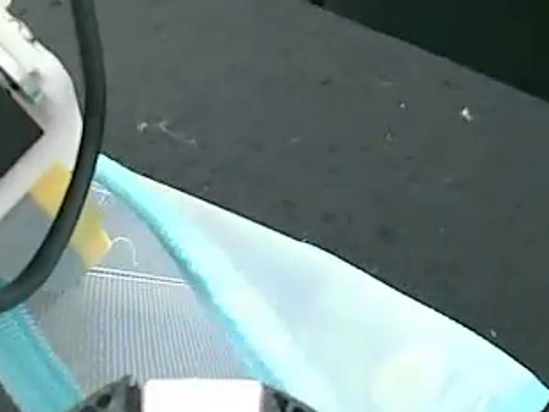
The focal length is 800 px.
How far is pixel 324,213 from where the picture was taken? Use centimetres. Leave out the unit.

36.9

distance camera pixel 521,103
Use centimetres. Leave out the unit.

44.6

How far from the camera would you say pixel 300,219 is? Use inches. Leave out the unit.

14.4

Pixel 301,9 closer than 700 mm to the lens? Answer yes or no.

Yes.

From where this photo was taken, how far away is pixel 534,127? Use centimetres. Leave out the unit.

43.0

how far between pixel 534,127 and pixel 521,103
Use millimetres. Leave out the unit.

22

